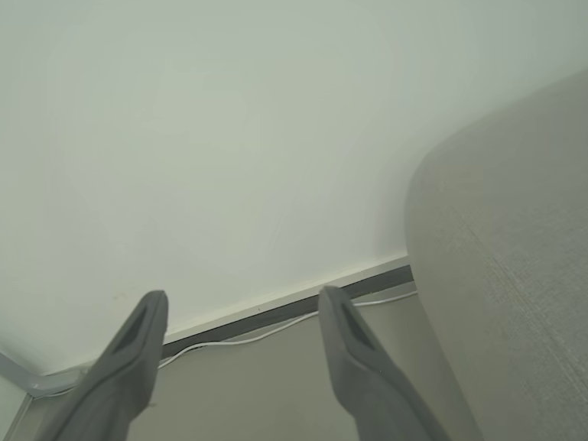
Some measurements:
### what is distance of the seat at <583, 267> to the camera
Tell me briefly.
The seat at <583, 267> sits 26.0 centimeters from the camera.

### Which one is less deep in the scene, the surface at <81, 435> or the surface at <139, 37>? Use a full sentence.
Between the surface at <81, 435> and the surface at <139, 37>, the one closer to the camera is the surface at <81, 435>.

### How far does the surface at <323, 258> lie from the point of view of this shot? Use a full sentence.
From the lens, the surface at <323, 258> is about 75.8 centimeters away.

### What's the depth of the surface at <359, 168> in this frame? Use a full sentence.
The distance from the camera to the surface at <359, 168> is 65.6 centimeters.

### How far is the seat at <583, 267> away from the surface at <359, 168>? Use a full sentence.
The straight-line distance between the seat at <583, 267> and the surface at <359, 168> is 42.0 centimeters.

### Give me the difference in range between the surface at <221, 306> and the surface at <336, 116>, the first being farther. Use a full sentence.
The extra depth of the surface at <221, 306> over the surface at <336, 116> is 20.3 centimeters.

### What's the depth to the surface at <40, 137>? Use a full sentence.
The surface at <40, 137> lies at roughly 56.1 centimeters from the camera.

